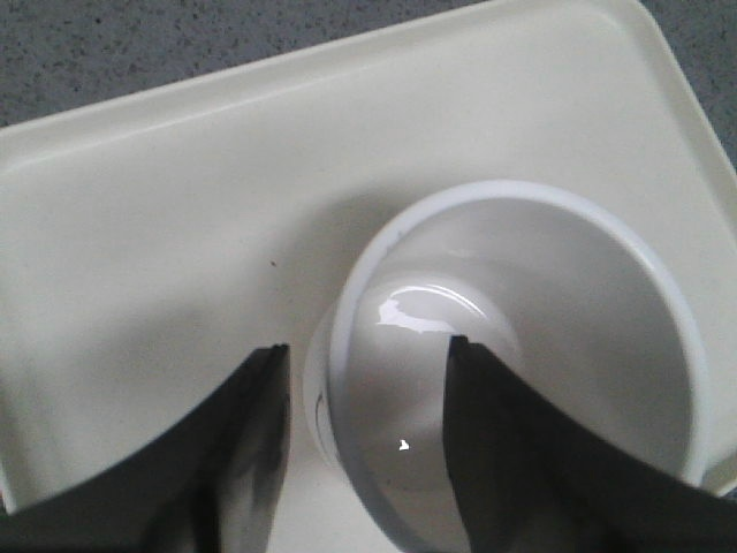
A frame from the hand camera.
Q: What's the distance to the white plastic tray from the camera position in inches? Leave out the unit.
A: 7.9
